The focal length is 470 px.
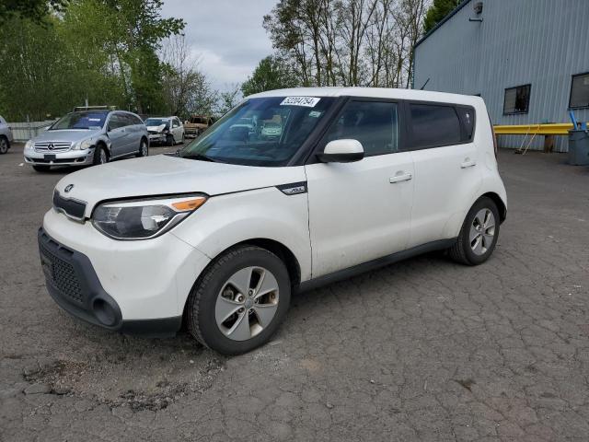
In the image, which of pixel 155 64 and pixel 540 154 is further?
pixel 155 64

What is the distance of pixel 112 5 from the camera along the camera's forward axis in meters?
38.1

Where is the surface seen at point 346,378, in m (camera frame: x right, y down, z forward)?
(0.31, 0.94, 2.81)

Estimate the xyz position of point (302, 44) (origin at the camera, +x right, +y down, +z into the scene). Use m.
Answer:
(0.67, -15.09, 40.53)

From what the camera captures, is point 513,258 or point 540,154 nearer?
point 513,258

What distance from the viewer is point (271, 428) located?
7.84 feet

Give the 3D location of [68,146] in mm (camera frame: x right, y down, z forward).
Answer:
(-5555, -1822, 11641)

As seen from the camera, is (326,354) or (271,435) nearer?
(271,435)

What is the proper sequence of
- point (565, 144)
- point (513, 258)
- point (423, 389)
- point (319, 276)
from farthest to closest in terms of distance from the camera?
point (565, 144), point (513, 258), point (319, 276), point (423, 389)

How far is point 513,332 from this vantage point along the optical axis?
11.1 ft

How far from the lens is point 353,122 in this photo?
3639 millimetres

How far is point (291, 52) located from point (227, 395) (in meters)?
41.5

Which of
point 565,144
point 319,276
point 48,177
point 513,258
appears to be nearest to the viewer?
point 319,276

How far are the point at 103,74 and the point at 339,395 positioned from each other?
40681mm

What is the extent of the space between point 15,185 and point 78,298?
29.9 ft

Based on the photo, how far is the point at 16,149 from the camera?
2200 centimetres

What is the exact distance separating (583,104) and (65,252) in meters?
16.7

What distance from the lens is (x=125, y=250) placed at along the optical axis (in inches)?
102

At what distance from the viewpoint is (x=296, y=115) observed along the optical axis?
11.7 ft

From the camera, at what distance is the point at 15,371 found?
114 inches

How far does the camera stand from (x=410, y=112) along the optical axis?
4070 millimetres

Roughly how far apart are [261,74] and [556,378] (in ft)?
191

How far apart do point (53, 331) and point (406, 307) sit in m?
2.68
